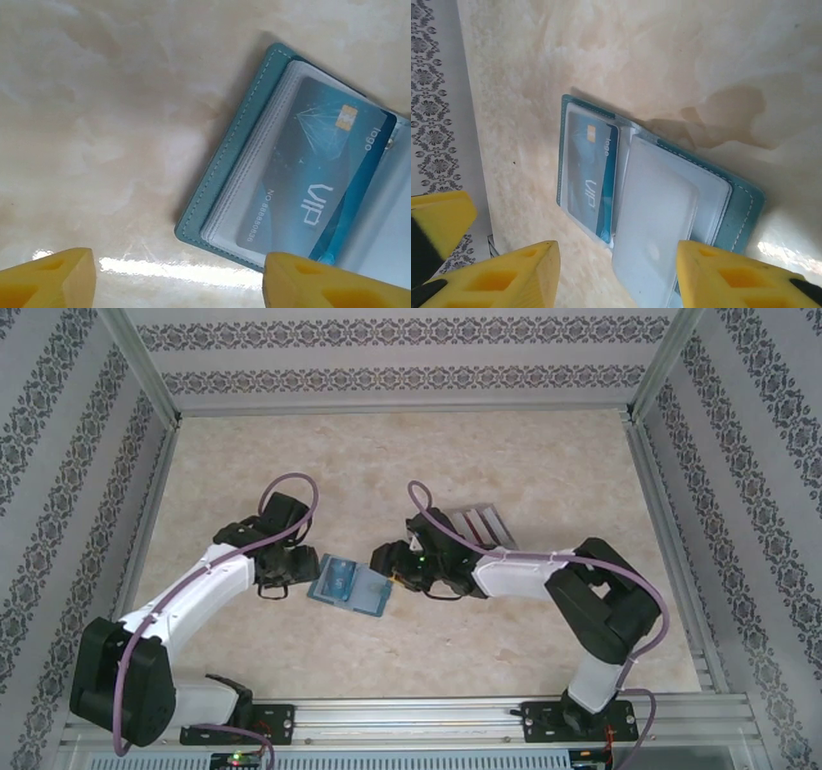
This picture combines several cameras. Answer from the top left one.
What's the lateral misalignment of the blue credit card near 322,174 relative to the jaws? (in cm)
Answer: 6.8 cm right
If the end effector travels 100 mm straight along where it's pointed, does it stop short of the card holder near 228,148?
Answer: No
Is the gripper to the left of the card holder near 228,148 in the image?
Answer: Yes
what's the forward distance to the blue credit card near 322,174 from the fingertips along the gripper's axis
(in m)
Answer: 0.070 m
